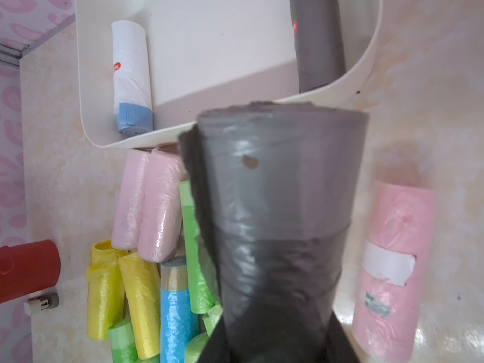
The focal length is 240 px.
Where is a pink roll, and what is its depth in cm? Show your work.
Location: (404, 206)
Edges: (379, 357), (407, 187)
Size in the image = sqrt((407 - 379)**2 + (357 - 187)**2) = 172 px
Actual size ~ 12.8 cm
Distance from the camera = focal length * actual size / size in the image = 240 * 12.8 / 172 = 17.9 cm
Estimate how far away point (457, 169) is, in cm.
20.8
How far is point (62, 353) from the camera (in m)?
0.469
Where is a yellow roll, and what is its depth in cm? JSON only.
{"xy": [140, 273], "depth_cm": 31.5}
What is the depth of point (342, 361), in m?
0.062
